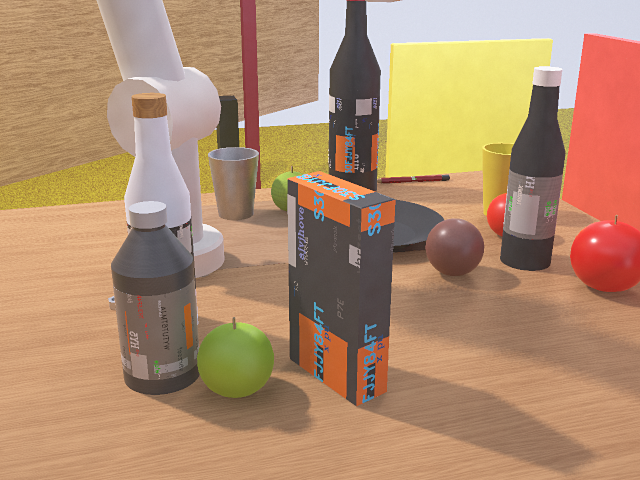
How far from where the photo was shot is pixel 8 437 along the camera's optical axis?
56.2cm

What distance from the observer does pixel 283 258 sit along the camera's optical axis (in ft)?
2.905

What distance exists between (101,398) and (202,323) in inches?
5.79

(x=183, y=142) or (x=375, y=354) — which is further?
(x=183, y=142)

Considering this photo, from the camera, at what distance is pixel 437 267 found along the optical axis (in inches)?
32.42

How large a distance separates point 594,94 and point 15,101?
359.8cm

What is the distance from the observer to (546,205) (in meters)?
0.825

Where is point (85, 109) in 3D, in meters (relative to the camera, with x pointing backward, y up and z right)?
(-4.420, 0.799, -1.435)

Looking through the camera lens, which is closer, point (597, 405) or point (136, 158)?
point (597, 405)

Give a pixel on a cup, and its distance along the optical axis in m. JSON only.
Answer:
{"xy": [234, 181], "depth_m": 0.980}

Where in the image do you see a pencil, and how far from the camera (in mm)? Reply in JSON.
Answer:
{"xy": [413, 179], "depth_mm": 1170}

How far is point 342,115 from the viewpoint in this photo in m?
1.057

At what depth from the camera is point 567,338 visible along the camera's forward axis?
27.83 inches

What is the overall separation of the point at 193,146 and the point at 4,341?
0.919ft

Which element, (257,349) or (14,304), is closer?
(257,349)

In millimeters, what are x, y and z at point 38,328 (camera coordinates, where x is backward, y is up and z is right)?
(-722, -88, -281)

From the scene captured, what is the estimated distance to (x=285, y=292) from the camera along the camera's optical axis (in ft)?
2.621

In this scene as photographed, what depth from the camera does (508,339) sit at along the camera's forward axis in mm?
705

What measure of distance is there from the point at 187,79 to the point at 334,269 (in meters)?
0.326
